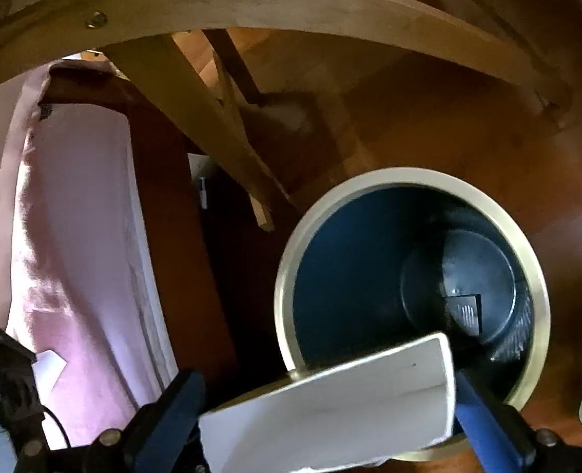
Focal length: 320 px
**Question:** Find the distance between the surface at <359, 261> and the surface at <392, 469>.
a: 427mm b: 927mm
**Answer:** a: 427mm

**Question:** What distance separates the surface at <564, 379> from the camera?
a: 2227mm b: 1118mm c: 281mm d: 561mm
**Answer:** c: 281mm

**Question:** How far are the surface at <564, 379> and the surface at <211, 174> from each other?
a: 586mm b: 1215mm c: 844mm
**Answer:** c: 844mm

**Question:** Estimate the distance from the camera to the surface at <359, 261>.
a: 767mm b: 1112mm c: 530mm d: 366mm
**Answer:** d: 366mm

**Question:** Is it the surface at <313, 287> or the surface at <220, 57> that's farther from the camera?
a: the surface at <220, 57> b: the surface at <313, 287>
**Answer:** a: the surface at <220, 57>

**Question:** What is the depth value of the surface at <211, 174>?
a: 779mm b: 1530mm
**Answer:** a: 779mm

